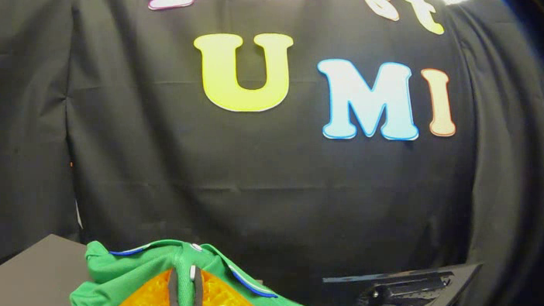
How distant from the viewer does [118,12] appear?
68.4 cm

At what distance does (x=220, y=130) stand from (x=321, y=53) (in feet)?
1.565

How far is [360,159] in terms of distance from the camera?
2.743 ft

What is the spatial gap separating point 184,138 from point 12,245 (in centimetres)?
76.2

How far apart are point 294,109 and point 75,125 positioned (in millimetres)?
767

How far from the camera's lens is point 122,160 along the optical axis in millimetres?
776

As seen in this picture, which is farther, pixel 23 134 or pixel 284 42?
pixel 284 42

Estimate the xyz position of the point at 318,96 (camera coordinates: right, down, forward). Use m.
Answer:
(0.167, -0.215, 0.833)

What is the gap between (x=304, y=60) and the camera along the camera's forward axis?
32.52 inches

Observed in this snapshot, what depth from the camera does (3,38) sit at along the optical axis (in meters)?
0.350

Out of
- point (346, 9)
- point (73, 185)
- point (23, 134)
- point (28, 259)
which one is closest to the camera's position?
point (28, 259)

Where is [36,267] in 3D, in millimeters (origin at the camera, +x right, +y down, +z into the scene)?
(-325, 193, 208)

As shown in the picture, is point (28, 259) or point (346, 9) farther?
point (346, 9)

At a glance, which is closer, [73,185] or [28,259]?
[28,259]

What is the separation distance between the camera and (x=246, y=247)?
86.4 centimetres

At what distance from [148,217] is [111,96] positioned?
53.0cm

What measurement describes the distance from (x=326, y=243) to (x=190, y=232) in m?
0.512

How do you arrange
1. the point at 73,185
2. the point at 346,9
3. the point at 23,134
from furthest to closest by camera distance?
the point at 346,9, the point at 73,185, the point at 23,134

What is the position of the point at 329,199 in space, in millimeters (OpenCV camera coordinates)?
(205, 174, 849)

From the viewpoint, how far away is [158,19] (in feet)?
2.414

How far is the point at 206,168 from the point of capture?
2.711ft

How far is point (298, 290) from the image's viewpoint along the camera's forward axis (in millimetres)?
900

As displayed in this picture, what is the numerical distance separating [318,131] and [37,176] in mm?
962
